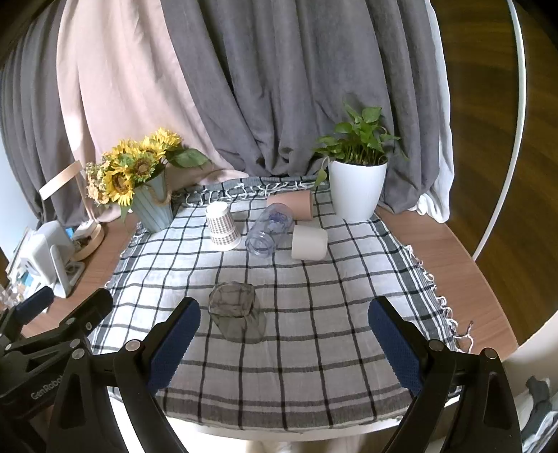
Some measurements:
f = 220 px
Prompt: how far away is the spot at pixel x=353, y=267 from the camera in this shot
Response: 41.1 centimeters.

Prompt: How far do you reckon the spot at pixel x=215, y=319 is from the spot at pixel x=398, y=389?
Response: 27.8 centimeters.

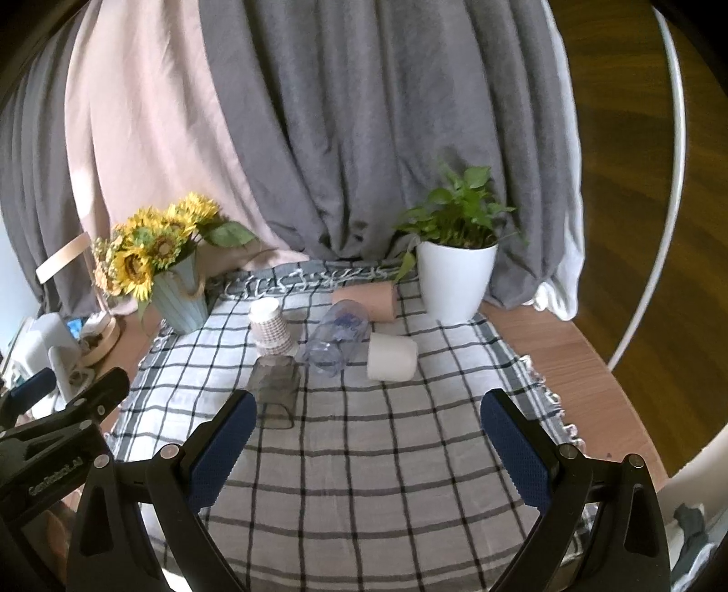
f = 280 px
Prompt: how far away is the spot at pixel x=366, y=451 from the camera in this shot
Response: 31.0 centimeters.

Prompt: How far do you reckon the spot at pixel x=499, y=508 is from the spot at pixel x=535, y=338?
Response: 32.9 centimeters.

